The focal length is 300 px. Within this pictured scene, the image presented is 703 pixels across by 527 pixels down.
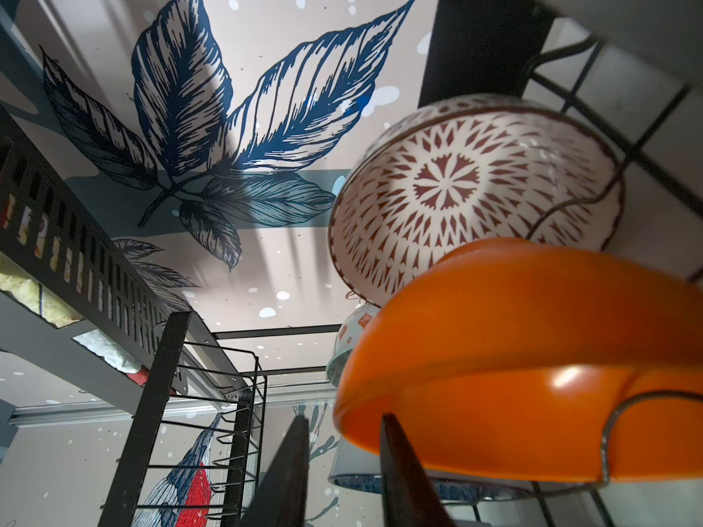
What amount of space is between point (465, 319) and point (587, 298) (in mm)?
21

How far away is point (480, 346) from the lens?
0.185 feet

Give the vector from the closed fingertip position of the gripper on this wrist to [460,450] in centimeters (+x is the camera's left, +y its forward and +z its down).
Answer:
(-4.9, 3.1, 2.4)

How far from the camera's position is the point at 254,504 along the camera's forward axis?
6.2 cm

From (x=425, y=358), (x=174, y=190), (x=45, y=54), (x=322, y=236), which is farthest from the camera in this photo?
(x=322, y=236)

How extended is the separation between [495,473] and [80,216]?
37.4 centimetres

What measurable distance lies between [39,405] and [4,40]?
90.6 centimetres

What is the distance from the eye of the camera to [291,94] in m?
0.272

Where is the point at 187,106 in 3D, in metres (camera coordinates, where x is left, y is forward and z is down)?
(0.155, 0.273, -0.139)

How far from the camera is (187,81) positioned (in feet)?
0.845

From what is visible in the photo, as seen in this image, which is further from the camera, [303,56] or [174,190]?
[174,190]

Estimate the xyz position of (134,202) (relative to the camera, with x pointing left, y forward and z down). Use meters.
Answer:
(0.261, 0.348, -0.069)

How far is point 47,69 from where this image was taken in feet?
0.790

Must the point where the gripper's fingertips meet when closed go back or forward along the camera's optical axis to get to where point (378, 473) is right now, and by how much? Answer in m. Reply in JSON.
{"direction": "forward", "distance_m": 0.052}

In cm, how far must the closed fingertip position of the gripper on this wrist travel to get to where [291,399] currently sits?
77.2

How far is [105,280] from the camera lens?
28.1 cm

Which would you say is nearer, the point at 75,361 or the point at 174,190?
the point at 75,361

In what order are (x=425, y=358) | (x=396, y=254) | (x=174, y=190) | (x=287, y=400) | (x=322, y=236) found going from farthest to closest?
1. (x=287, y=400)
2. (x=322, y=236)
3. (x=174, y=190)
4. (x=396, y=254)
5. (x=425, y=358)

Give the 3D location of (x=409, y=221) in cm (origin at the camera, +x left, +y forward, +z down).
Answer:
(-3.4, 17.4, -2.3)

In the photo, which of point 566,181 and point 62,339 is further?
point 62,339

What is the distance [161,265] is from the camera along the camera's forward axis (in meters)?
0.434

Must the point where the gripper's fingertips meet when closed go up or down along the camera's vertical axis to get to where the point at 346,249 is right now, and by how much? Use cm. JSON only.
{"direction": "up", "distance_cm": 5.6}

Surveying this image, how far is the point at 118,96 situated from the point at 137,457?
0.915 feet

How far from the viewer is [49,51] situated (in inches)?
9.11

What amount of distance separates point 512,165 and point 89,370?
1.237ft

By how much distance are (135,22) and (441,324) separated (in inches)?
12.22

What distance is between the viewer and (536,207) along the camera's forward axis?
14.7cm
